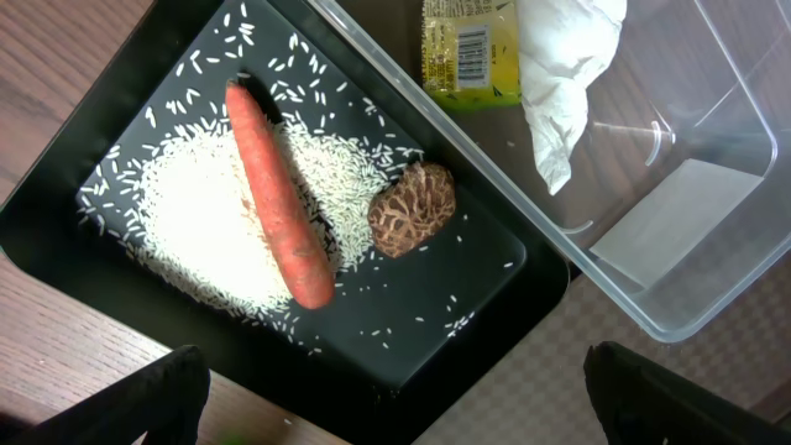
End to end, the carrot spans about 13.2 cm.
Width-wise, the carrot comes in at 2.3 cm.
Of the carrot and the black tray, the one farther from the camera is the black tray.
